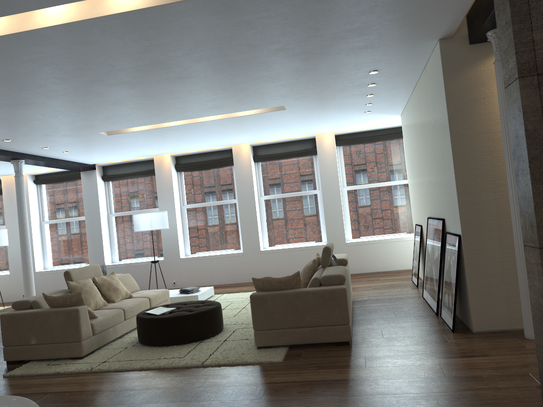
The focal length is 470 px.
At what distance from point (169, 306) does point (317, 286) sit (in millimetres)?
2150

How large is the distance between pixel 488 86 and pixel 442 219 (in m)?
1.62

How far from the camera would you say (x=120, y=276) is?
7.55 meters

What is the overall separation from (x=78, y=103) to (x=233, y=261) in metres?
5.42

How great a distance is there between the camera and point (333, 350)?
4.62 meters

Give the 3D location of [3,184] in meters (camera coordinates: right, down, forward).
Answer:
(-6.45, -0.47, 11.31)

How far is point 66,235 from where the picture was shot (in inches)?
448

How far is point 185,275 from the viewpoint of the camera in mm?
10493

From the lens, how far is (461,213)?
4.75m

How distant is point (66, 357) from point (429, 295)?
4504 mm

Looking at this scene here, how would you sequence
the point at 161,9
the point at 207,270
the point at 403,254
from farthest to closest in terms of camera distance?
the point at 207,270 > the point at 403,254 > the point at 161,9

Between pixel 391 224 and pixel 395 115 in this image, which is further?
pixel 391 224

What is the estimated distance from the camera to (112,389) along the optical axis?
163 inches

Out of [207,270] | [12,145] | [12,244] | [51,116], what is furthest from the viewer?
[12,244]

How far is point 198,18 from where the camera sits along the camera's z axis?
3.73m

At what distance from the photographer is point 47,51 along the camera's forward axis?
4.07 metres

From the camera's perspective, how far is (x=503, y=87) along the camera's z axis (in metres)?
4.39

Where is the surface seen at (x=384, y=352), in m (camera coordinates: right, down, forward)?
(1.06, 1.39, 4.39)

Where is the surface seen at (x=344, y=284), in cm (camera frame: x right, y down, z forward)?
(76, 85, 493)

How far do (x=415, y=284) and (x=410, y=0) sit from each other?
200 inches

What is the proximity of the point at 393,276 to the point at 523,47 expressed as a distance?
6.70 m

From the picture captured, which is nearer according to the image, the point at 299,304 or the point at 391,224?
the point at 299,304

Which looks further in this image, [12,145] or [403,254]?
[403,254]
